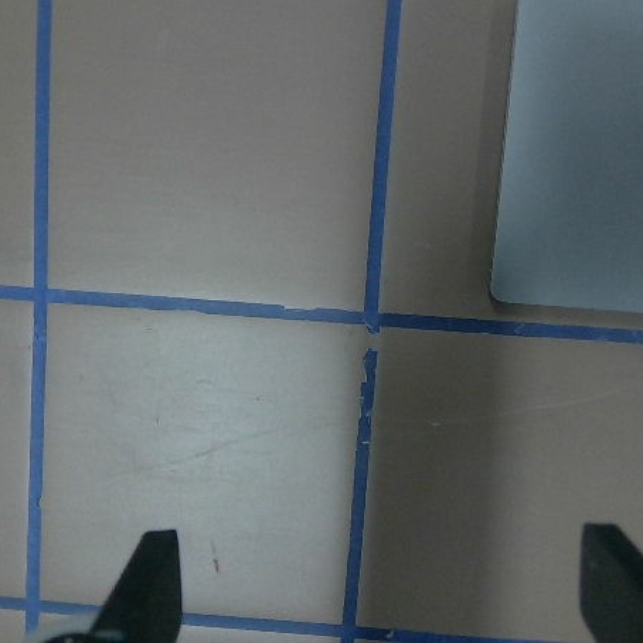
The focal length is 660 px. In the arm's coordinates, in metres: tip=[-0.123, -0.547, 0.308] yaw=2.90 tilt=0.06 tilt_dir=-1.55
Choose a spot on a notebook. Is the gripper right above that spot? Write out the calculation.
Notebook: at (638, 197)
Spot straight below the gripper: (352, 359)
Gap right in the picture ~ 0.197 m
Gap up in the picture ~ 0.109 m
Picture right, in the arm's axes = (cos(yaw), sin(yaw)) = (cos(2.90), sin(2.90)) = (-0.971, 0.239)
Picture up, in the arm's axes = (-sin(yaw), cos(yaw)) = (-0.239, -0.971)
Move = gap right * picture right + gap up * picture up = 0.197 * (-0.971, 0.239) + 0.109 * (-0.239, -0.971) = (-0.217, -0.059) m
Goal = tip + move = (-0.123, -0.547) + (-0.217, -0.059) = (-0.340, -0.606) m
Distance to move = sqrt((-0.217)**2 + (-0.059)**2) = 0.225 m
Lined up (within 0.02 m)? 0.225 >= 0.02, so no
